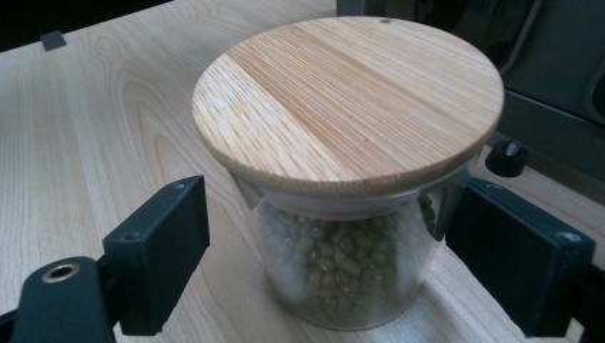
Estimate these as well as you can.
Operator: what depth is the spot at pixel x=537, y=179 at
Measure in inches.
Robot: 6.6
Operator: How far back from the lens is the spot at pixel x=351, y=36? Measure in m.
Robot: 0.112
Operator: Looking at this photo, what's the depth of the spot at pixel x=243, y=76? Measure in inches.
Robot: 3.7
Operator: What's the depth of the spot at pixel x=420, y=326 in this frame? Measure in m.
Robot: 0.114
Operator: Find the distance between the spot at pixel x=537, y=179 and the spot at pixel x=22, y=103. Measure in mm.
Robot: 402
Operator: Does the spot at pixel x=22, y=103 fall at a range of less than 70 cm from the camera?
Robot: Yes
